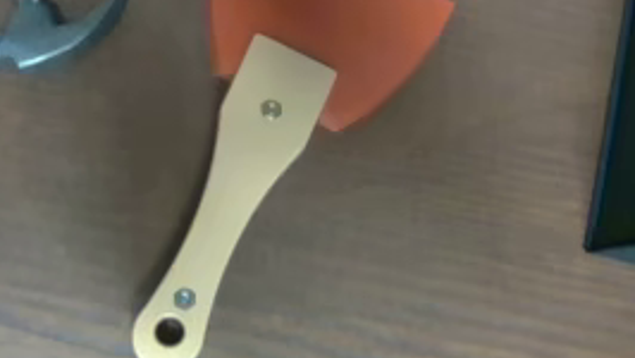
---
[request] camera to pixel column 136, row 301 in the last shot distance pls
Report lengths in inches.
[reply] approximately 11.0 inches
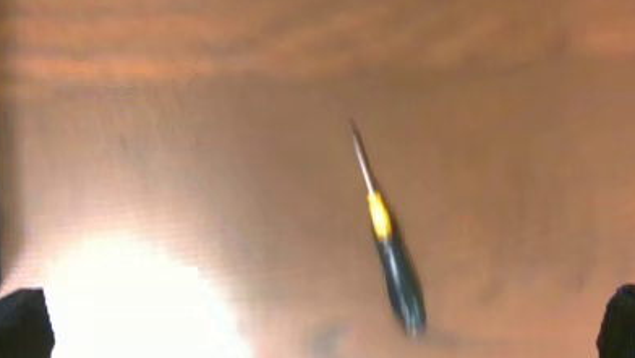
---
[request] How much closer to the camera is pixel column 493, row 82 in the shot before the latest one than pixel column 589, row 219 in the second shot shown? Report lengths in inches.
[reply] 3.3 inches
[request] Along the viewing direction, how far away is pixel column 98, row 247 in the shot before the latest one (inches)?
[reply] approximately 11.1 inches
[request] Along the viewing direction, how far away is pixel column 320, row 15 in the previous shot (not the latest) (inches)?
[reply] approximately 12.0 inches
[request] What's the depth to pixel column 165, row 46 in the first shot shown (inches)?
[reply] approximately 11.8 inches
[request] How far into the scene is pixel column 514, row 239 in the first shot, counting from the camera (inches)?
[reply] approximately 12.2 inches
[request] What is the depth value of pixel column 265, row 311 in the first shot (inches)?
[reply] approximately 11.3 inches
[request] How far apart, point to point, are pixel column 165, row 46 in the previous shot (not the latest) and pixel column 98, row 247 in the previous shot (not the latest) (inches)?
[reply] approximately 3.2 inches
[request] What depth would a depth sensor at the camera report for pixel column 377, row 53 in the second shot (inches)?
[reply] approximately 14.5 inches
